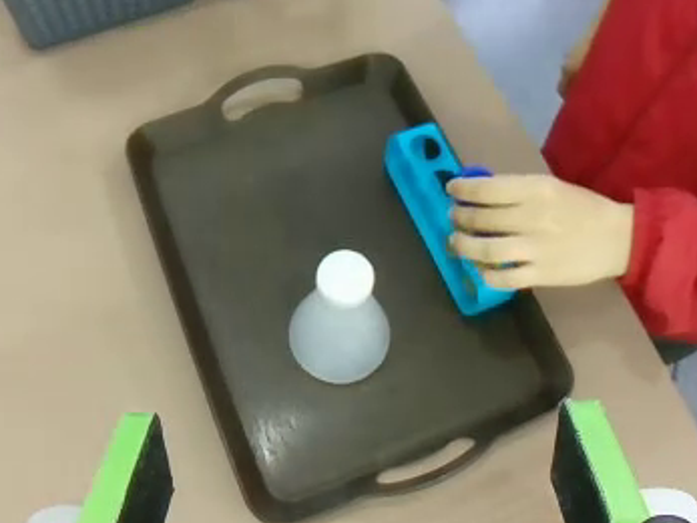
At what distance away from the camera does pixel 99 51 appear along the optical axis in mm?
742

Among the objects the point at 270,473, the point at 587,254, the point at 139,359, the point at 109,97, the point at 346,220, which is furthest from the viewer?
the point at 109,97

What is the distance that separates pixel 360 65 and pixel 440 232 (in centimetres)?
21.3

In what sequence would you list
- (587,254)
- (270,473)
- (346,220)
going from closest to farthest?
(587,254) < (270,473) < (346,220)

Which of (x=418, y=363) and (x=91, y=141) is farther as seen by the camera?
(x=91, y=141)

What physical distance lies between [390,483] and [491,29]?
5.567 ft

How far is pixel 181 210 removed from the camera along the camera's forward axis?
662mm

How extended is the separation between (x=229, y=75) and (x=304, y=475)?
409 mm

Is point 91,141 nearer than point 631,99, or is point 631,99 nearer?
point 631,99

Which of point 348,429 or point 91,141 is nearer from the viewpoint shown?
point 348,429

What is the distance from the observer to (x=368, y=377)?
60.5 centimetres

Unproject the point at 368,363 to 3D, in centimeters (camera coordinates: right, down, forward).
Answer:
(1.6, 8.1, 57.7)

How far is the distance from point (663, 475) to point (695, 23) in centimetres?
38.3

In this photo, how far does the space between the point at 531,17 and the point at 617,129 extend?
1.50 metres

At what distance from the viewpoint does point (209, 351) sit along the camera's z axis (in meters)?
0.60

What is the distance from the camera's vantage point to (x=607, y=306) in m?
0.64

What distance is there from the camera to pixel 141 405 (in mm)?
592

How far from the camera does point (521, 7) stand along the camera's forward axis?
202.0 cm

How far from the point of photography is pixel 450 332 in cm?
62.4

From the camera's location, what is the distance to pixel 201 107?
68.4 cm

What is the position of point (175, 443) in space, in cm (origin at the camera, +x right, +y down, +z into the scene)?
(-14.2, 15.1, 58.0)

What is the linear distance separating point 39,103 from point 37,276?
0.20m

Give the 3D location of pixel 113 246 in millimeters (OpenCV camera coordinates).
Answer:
(-216, -12, 650)
